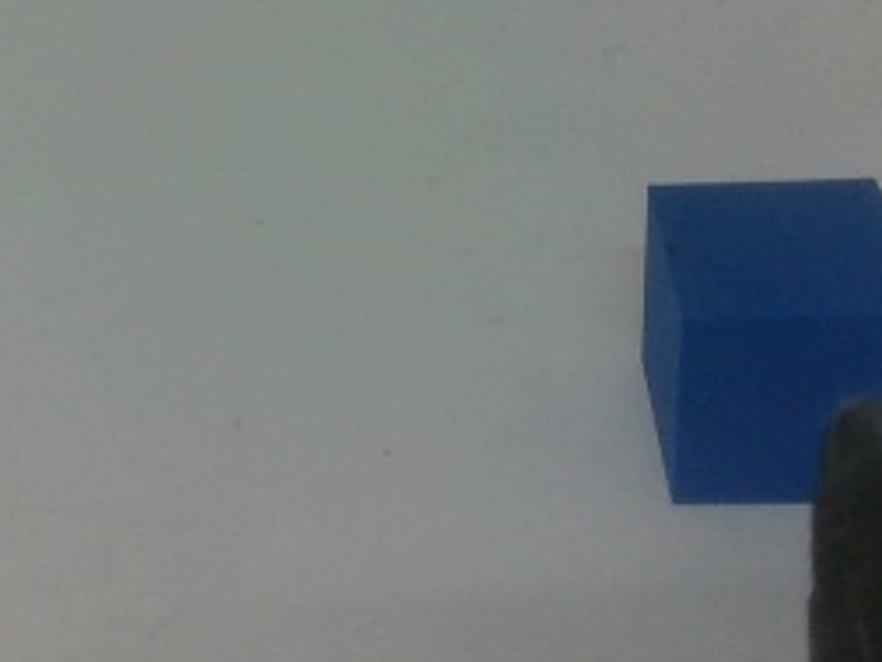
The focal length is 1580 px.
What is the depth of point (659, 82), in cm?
50.2
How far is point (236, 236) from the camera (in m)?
0.447
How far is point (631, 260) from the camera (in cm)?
41.9
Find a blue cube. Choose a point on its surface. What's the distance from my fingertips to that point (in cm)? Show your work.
Where the fingertips would meet: at (360, 517), depth: about 11.9 cm
Blue cube: at (789, 299), depth: about 31.1 cm
Ahead = object depth - fingertip depth = 31.1 - 11.9 = 19.2 cm
Right of the fingertips: about 9.0 cm
Down from the fingertips: about 0.3 cm
Distance = sqrt(ahead^2 + right^2 + down^2) = sqrt(19.2^2 + 9.0^2 + 0.3^2) = 21.2 cm
